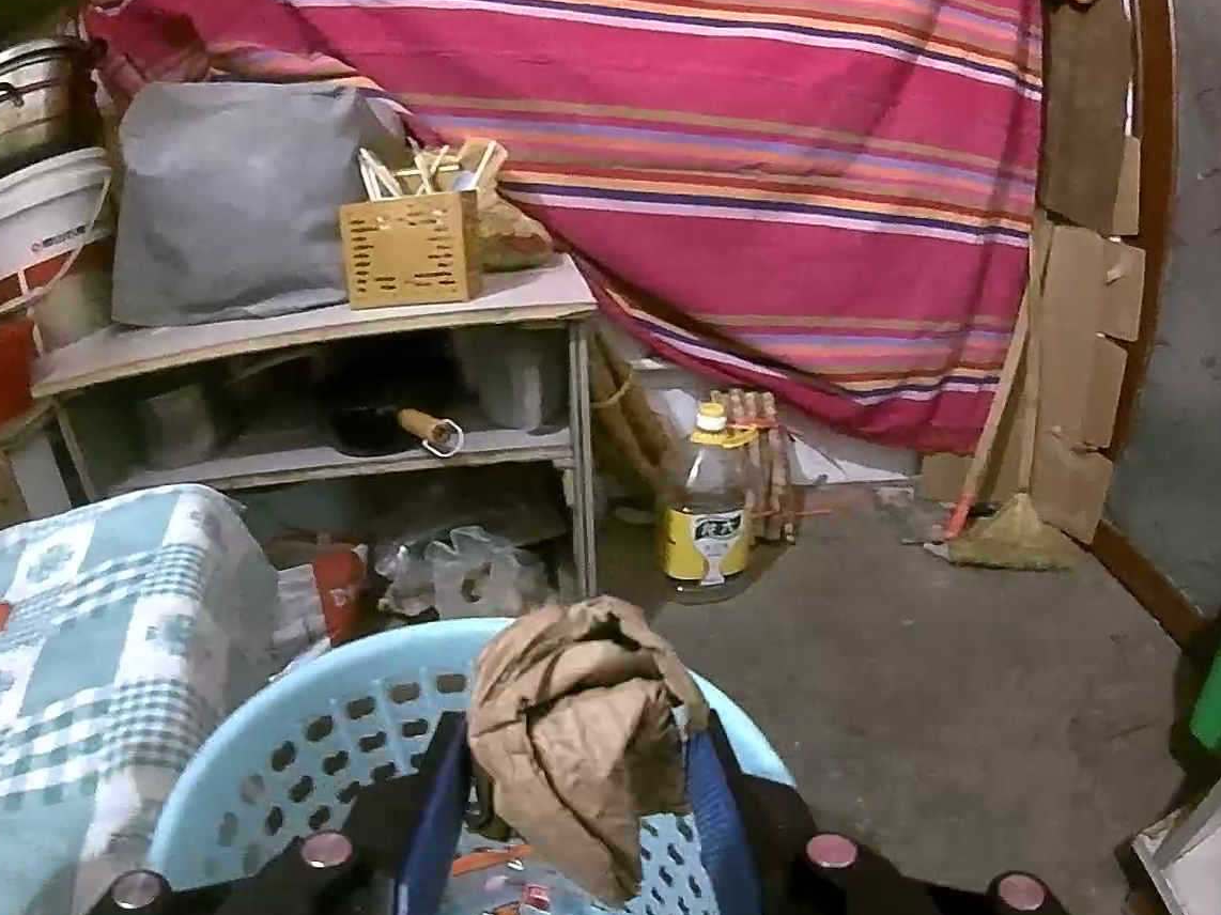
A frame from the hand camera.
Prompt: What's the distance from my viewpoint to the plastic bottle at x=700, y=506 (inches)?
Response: around 41.2 inches

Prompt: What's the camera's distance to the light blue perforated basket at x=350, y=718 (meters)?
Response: around 0.297 meters

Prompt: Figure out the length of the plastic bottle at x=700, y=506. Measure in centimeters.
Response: around 33.5 centimeters

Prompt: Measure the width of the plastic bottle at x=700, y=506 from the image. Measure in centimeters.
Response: around 15.0 centimeters

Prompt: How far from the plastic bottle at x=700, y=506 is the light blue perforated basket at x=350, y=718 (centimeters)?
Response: around 82.5 centimeters

